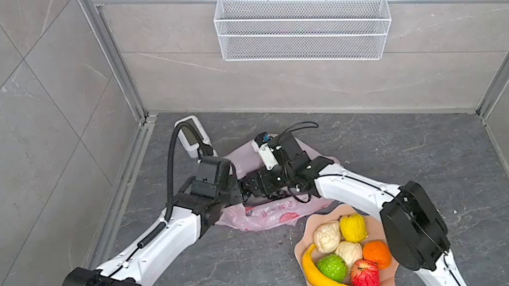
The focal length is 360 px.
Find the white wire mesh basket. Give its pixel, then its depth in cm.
(244, 32), 90.1 cm
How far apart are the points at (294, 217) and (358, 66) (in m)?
0.518
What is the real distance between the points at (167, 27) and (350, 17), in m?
0.520
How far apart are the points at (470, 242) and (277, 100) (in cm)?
72.6
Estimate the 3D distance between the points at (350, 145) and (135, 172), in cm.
66.9
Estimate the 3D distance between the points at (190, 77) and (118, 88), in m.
0.228
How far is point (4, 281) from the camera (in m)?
0.703
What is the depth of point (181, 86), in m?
1.184
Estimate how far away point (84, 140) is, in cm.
94.6
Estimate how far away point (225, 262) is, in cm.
90.2
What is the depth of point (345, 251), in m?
0.849
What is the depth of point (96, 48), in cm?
102.3
